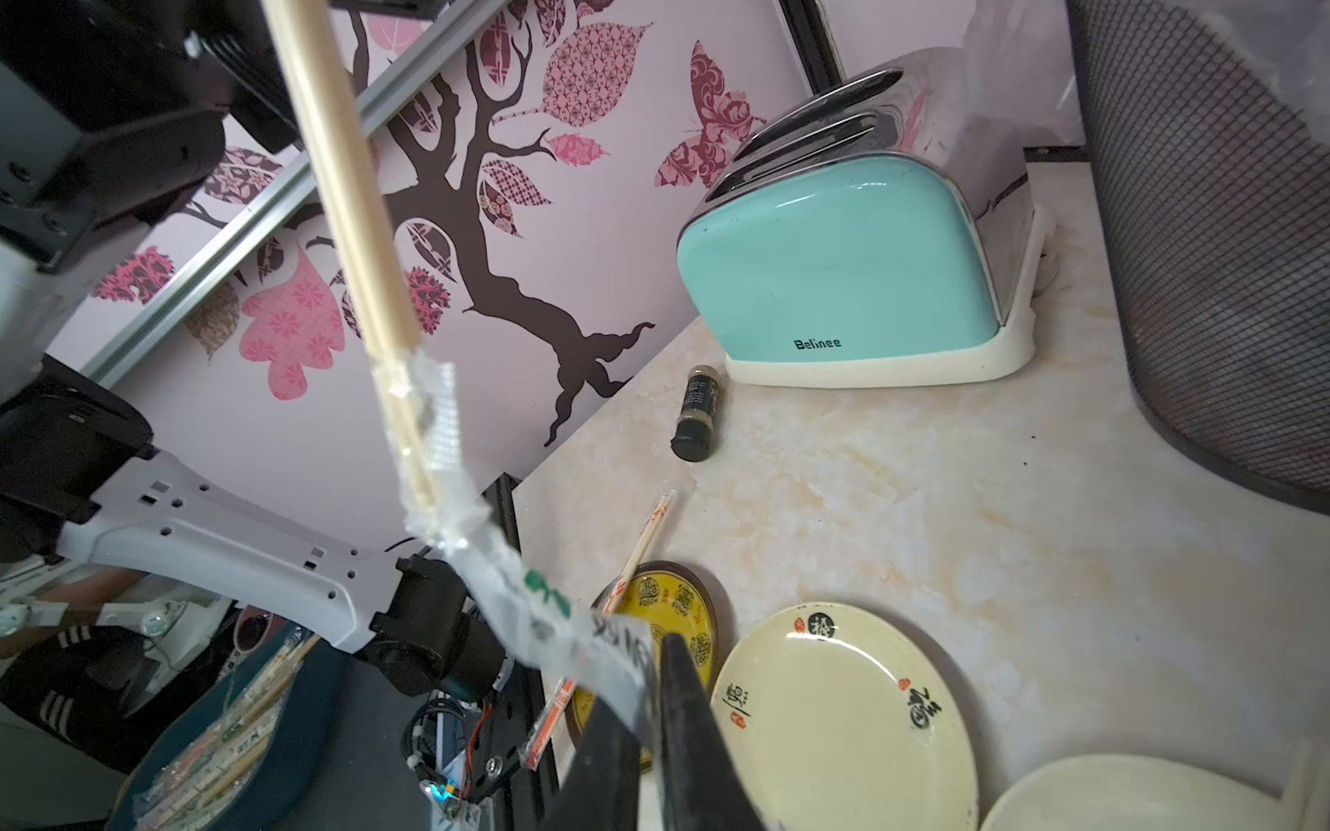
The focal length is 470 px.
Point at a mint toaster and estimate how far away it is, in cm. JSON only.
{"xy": [861, 240], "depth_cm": 32.8}
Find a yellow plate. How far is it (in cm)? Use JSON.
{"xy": [667, 598], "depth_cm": 41.3}
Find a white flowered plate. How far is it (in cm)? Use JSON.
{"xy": [833, 708], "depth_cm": 29.0}
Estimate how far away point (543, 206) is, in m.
0.629
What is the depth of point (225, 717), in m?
0.647
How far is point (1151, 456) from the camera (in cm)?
28.0
